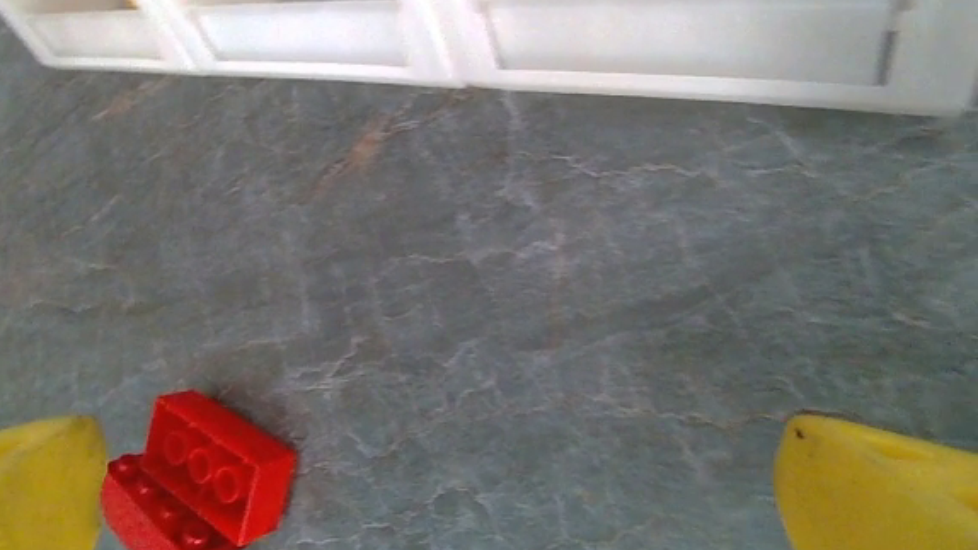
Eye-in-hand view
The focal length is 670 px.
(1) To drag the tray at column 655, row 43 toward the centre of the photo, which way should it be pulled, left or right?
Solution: Left.
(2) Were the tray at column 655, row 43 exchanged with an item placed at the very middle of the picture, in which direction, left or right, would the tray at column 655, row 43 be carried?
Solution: Left.
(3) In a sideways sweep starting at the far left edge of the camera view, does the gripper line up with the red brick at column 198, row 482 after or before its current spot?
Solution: Before.
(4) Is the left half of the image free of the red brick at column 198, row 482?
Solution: No.
